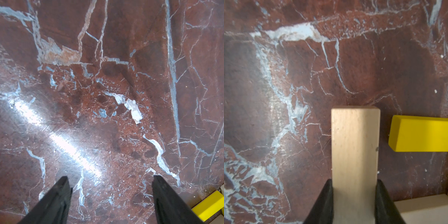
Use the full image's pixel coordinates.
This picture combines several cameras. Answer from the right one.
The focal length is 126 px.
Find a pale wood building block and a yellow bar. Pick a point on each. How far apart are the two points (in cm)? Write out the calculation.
Pale wood building block: pixel (355, 155), depth: about 7.8 cm
Yellow bar: pixel (434, 133), depth: about 12.0 cm
Difference in the image plane: about 7.6 cm
Depth difference = 12.0 - 7.8 = 4.2 cm
Straight-line distance = sqrt(difference in the image plane^2 + depth difference^2) = sqrt(7.6^2 + 4.2^2) = 8.7 cm
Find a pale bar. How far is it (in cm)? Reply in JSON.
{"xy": [424, 209], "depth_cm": 14.0}
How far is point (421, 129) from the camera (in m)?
0.116
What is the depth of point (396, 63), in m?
0.113
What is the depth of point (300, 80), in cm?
10.3
